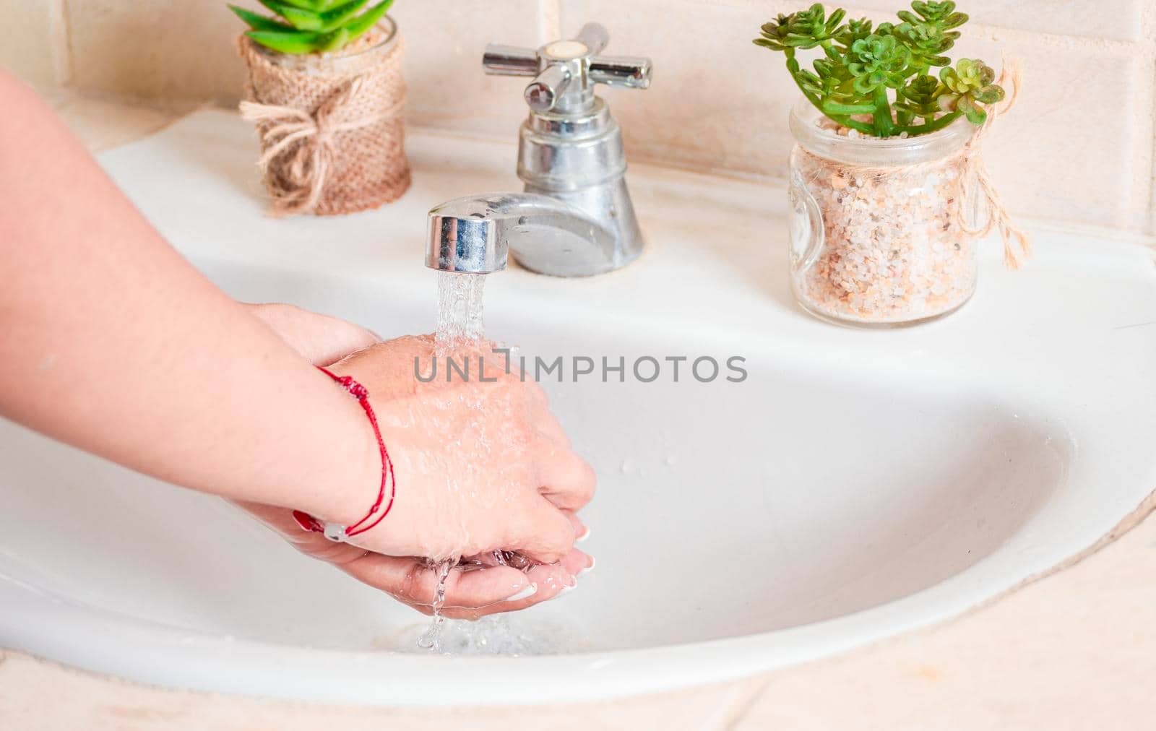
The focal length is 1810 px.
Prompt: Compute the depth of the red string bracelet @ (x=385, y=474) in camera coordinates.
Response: roughly 69.7 cm

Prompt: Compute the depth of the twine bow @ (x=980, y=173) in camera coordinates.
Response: roughly 76.5 cm

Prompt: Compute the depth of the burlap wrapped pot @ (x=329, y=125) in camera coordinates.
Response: roughly 87.4 cm

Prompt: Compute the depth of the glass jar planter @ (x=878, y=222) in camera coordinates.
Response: roughly 76.4 cm

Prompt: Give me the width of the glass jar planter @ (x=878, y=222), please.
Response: roughly 8.5 cm

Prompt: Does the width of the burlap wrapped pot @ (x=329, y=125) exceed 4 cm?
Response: yes

